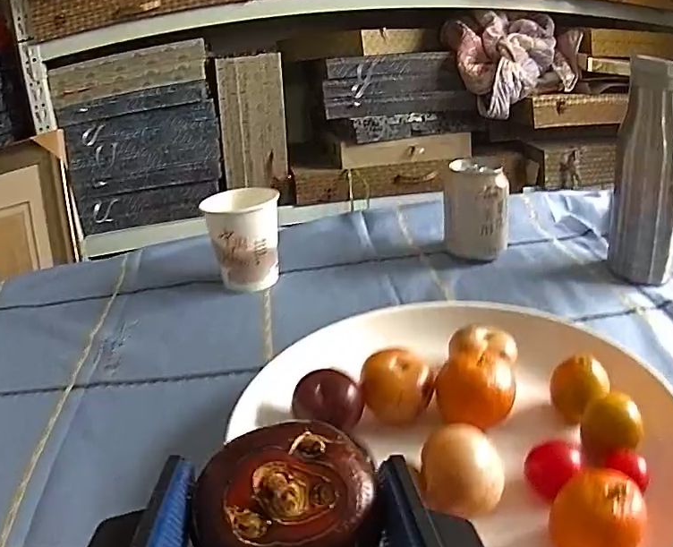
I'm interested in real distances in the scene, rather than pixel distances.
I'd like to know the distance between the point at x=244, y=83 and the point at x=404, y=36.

Approximately 0.44 m.

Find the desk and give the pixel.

x=5, y=418

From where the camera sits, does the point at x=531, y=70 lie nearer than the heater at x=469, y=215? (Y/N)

I can't answer that: there isn't a heater in the photo.

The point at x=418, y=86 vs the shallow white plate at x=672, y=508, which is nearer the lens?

The shallow white plate at x=672, y=508 is closer to the camera.

